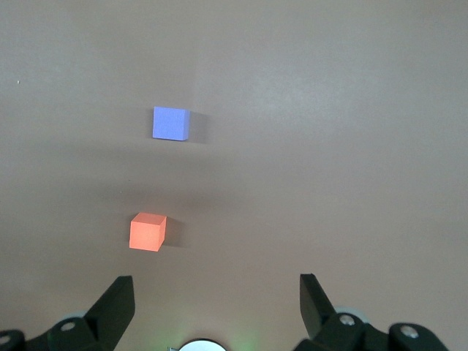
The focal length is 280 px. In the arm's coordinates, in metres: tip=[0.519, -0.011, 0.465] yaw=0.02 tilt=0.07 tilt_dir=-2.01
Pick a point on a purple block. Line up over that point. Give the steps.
Purple block: pixel (171, 123)
Where the gripper would land: (235, 165)
Offset right in the picture ≈ -0.123 m
Offset up in the picture ≈ 0.091 m
Picture right, in the arm's axes = (cos(yaw), sin(yaw)) = (cos(0.02), sin(0.02)) = (1.000, 0.020)
Picture up, in the arm's axes = (-sin(yaw), cos(yaw)) = (-0.020, 1.000)
Move = offset right × picture right + offset up × picture up = -0.123 × (1.000, 0.020) + 0.091 × (-0.020, 1.000) = (-0.125, 0.089) m
Target = tip + move = (0.519, -0.011) + (-0.125, 0.089) = (0.394, 0.078) m
Length of the move = √((-0.125)² + 0.089²) = 0.153 m
Lined up already (within 0.02 m)? 0.153 ≥ 0.02, so no
